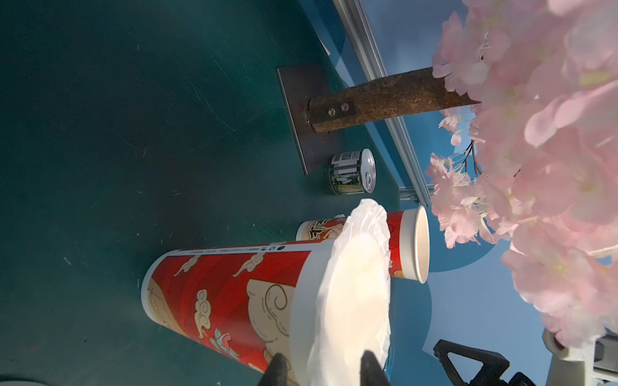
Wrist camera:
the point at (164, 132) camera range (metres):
0.227
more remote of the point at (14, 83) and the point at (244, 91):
point at (244, 91)
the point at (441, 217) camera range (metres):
0.236
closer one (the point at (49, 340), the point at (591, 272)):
point at (591, 272)
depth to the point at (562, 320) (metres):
0.116
